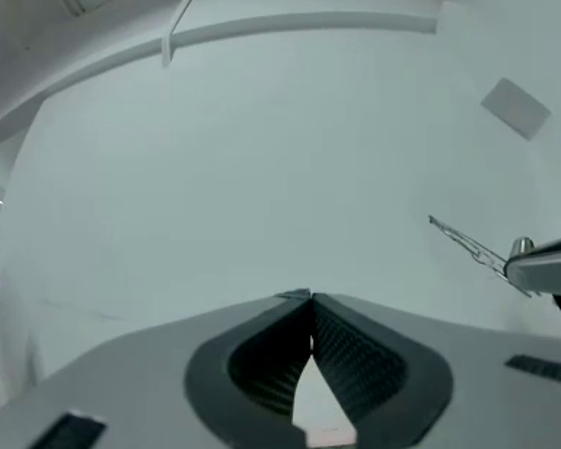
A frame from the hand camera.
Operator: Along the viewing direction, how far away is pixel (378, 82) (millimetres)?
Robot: 586 mm.
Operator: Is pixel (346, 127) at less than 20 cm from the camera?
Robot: No.
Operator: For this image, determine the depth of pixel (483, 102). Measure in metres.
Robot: 0.505 m.
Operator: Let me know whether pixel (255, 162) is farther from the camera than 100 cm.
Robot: No.
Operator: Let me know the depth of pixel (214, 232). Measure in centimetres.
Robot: 53.1 cm.
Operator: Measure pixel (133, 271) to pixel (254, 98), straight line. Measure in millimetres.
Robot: 607 mm.
